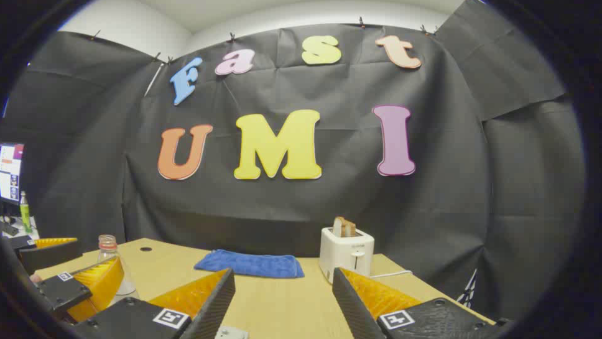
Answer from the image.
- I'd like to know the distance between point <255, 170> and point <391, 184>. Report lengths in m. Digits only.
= 0.524
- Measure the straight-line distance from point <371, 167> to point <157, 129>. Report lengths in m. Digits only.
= 1.120
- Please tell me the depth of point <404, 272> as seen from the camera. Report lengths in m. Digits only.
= 0.510
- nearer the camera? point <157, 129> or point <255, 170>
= point <255, 170>
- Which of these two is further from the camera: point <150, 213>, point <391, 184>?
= point <150, 213>
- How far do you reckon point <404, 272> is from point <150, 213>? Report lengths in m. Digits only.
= 1.173
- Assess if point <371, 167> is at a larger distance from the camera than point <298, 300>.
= Yes
